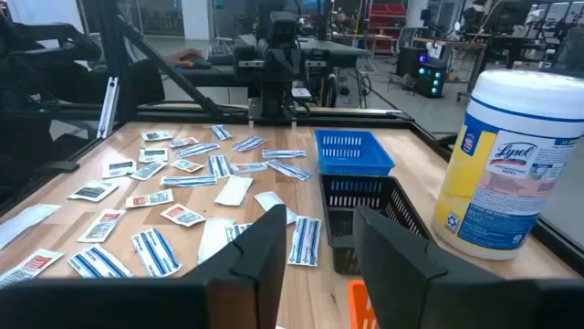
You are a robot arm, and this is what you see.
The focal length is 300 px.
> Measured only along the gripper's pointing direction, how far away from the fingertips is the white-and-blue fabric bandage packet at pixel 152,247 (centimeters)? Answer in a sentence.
Along the tool axis, the white-and-blue fabric bandage packet at pixel 152,247 sits beyond the tool tip by 19.7 cm.
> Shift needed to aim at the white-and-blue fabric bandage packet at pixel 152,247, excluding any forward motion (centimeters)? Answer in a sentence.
To center the white-and-blue fabric bandage packet at pixel 152,247 on the tool axis, the gripper moves 17.6 cm to the left and 15.6 cm down.
